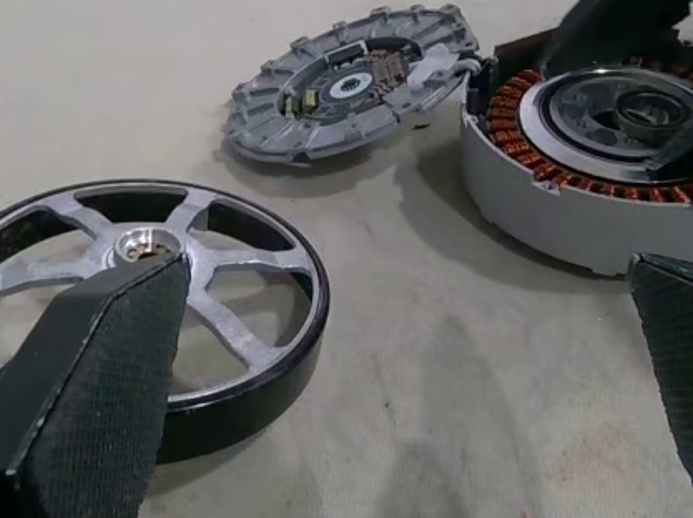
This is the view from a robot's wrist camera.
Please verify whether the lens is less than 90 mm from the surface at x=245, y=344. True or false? false
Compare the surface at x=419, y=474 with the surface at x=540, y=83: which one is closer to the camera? the surface at x=419, y=474
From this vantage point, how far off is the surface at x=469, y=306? 164 mm
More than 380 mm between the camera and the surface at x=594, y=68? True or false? false
